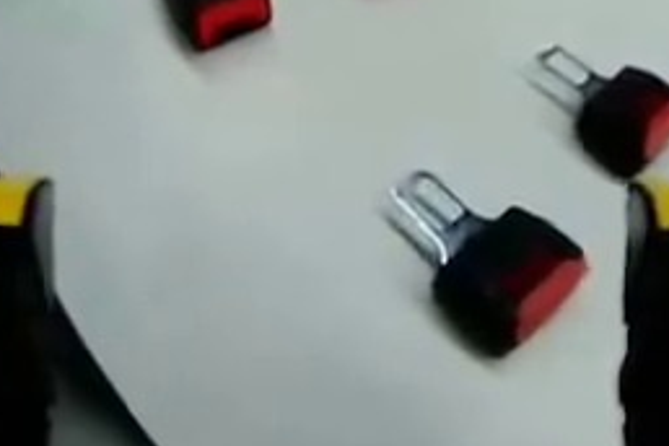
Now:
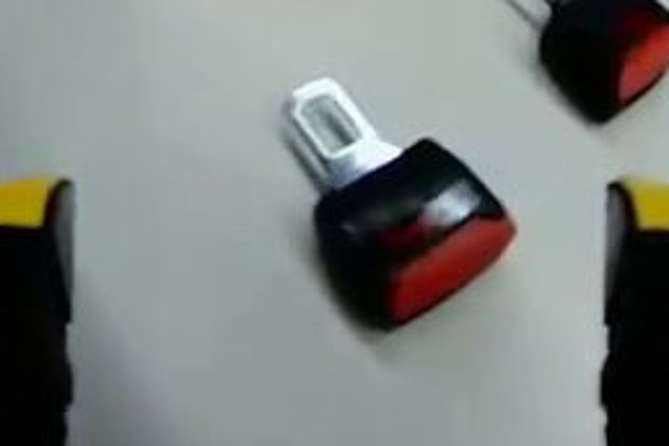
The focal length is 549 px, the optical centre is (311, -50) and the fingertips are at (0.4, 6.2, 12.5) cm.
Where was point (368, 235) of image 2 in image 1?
[482, 287]
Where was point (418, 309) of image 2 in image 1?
[523, 338]
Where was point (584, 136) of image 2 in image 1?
[617, 192]
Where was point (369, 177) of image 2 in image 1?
[474, 242]
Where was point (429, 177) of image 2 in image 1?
[522, 236]
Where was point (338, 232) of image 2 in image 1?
[456, 287]
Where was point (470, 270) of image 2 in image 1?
[559, 302]
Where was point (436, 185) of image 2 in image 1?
[529, 241]
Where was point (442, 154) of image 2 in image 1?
[527, 217]
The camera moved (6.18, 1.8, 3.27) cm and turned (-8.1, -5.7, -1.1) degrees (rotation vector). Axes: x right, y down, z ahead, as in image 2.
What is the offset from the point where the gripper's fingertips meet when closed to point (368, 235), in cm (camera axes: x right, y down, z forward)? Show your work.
In image 1: (482, 287)
Lens distortion: too large to triangulate
Estimated depth ≈ 13.6 cm
Right of the camera ≈ 1.6 cm
Down from the camera ≈ 7.8 cm
From the fingertips = (right, down, depth) − fingertips = (1.6, 7.8, 13.6) − (0.4, 6.2, 12.5) = (1.2, 1.6, 1.1) cm
Between the fingers? maybe
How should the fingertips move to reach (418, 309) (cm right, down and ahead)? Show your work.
In image 1: (523, 338)
Lens distortion: too large to triangulate
Estimated depth ≈ 13.1 cm
Right of the camera ≈ 3.1 cm
Down from the camera ≈ 10.3 cm
From the fingertips = (right, down, depth) − fingertips = (3.1, 10.3, 13.1) − (0.4, 6.2, 12.5) = (2.7, 4.1, 0.6) cm
Between the fingers? no
